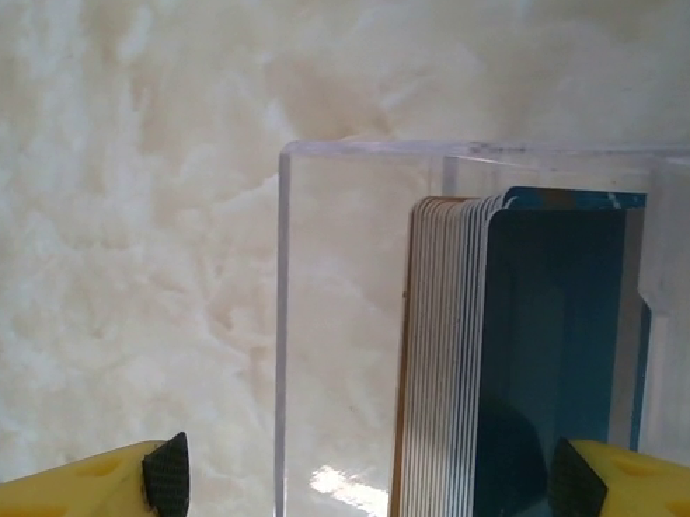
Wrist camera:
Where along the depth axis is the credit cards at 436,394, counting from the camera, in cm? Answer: 9.8 centimeters
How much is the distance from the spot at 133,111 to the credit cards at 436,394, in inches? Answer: 7.6 inches
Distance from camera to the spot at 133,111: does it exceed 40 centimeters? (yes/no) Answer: no
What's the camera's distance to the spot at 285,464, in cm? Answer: 20.3 centimeters
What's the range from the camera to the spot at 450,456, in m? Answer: 0.096 meters
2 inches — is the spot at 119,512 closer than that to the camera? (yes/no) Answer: no
